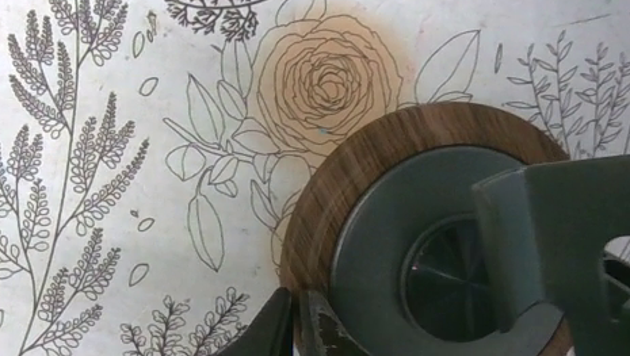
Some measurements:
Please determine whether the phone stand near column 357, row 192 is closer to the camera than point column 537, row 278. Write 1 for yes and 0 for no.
0
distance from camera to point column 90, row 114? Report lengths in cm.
14.4 cm
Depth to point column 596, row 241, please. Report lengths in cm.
9.5 cm
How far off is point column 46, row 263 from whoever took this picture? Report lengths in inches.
5.6 in
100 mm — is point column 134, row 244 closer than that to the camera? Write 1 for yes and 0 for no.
0
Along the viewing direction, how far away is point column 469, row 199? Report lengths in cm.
15.8 cm
